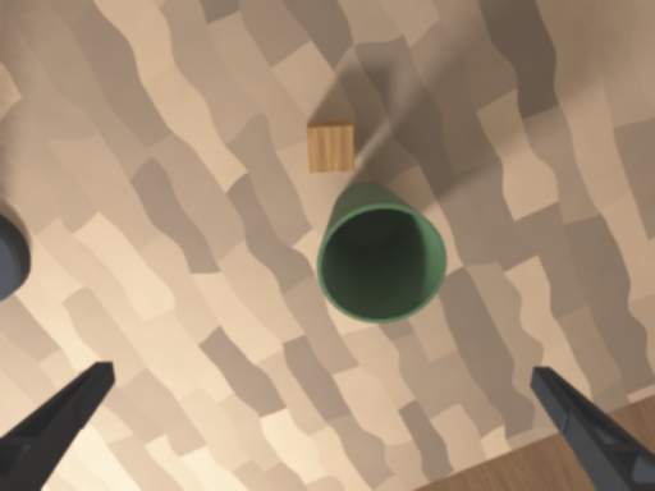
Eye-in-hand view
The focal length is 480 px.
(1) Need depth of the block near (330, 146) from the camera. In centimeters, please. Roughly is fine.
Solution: 36 cm
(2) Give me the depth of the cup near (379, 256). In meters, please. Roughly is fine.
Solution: 0.40 m
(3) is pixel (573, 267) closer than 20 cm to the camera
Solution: No
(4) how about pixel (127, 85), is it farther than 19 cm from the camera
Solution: Yes
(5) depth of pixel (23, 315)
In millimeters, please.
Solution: 449 mm
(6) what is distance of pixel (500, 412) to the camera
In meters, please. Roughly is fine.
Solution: 0.50 m
